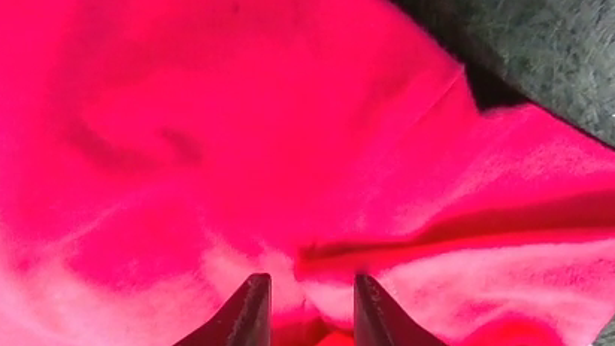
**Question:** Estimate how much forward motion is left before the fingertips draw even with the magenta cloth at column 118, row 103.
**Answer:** 0.2 in

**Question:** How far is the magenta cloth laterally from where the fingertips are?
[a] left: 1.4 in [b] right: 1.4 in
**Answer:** a

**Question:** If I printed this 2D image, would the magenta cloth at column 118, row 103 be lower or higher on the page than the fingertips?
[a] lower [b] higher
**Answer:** b

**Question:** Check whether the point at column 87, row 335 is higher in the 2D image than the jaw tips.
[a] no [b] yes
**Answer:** a

